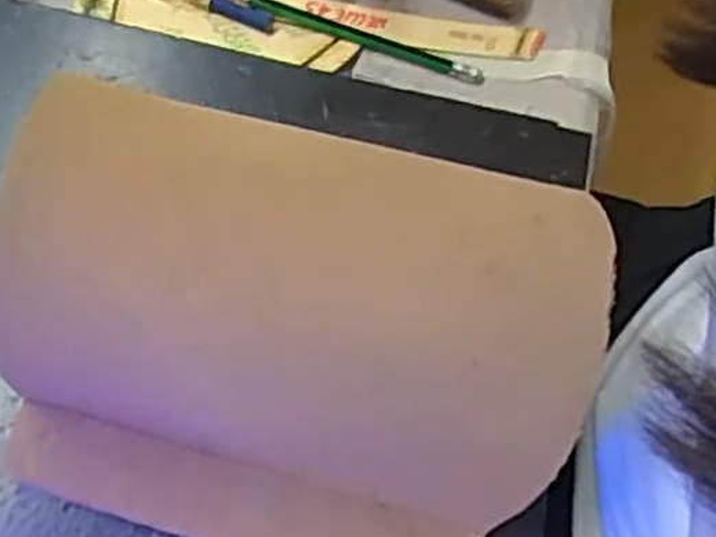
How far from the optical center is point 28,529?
35.0cm

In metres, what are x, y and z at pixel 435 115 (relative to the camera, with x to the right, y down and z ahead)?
(0.034, -0.074, 0.434)

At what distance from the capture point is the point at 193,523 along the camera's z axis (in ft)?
1.149

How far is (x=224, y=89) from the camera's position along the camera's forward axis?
0.420 m

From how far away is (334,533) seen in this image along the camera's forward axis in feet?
1.159

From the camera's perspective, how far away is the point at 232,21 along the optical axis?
1.547ft

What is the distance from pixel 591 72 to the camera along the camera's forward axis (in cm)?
49.4

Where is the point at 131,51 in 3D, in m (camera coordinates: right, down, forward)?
(-0.111, -0.106, 0.420)

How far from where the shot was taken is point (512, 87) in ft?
1.585

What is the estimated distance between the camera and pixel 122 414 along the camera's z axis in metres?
0.343

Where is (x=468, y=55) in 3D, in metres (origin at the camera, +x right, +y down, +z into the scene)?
(0.057, -0.116, 0.487)

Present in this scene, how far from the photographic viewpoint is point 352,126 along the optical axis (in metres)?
0.423
